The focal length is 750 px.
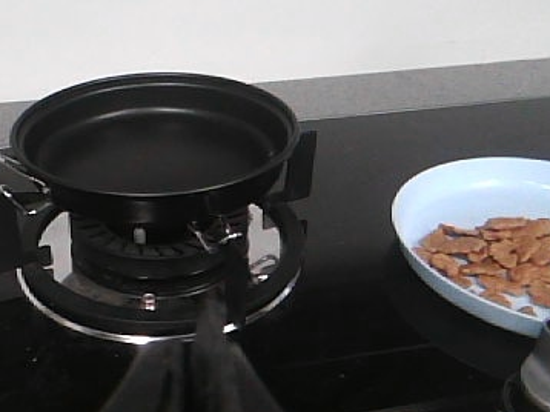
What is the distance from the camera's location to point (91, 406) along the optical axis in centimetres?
35.7

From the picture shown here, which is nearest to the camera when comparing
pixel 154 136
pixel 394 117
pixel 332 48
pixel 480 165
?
pixel 154 136

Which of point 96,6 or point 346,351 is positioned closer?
point 346,351

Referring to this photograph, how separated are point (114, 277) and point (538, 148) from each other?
1.238 ft

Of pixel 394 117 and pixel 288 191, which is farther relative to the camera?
pixel 394 117

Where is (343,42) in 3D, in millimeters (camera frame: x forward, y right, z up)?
(742, 65, 157)

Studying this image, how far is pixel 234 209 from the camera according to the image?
0.390m

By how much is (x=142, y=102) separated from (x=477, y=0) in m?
0.410

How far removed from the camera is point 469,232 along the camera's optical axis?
48.7 centimetres

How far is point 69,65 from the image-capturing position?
670 mm

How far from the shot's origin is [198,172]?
1.427ft

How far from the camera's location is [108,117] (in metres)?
0.484

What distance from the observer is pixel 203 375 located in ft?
0.349

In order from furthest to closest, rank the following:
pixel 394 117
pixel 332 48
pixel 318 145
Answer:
pixel 332 48, pixel 394 117, pixel 318 145

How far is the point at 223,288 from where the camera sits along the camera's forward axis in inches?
16.63

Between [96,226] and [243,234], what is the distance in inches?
3.45

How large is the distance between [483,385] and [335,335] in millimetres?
77

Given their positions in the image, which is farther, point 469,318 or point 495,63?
point 495,63

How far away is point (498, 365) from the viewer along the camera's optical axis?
404 mm

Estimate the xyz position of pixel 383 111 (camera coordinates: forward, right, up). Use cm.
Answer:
(68.7, 9.5, 8.4)

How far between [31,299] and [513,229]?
0.296 m

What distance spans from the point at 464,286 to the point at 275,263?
0.353ft

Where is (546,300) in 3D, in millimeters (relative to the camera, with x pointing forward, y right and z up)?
(437, 149, -53)
